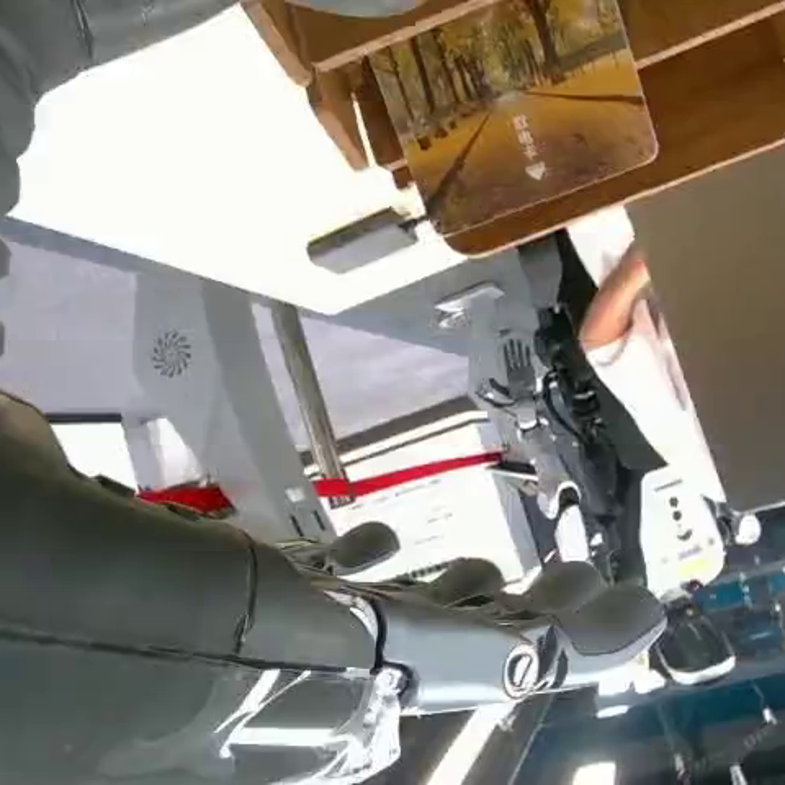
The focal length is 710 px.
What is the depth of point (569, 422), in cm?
254.4
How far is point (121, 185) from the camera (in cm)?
37.6
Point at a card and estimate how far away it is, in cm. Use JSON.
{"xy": [512, 94], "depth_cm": 15.7}
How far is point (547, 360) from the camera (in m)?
2.645
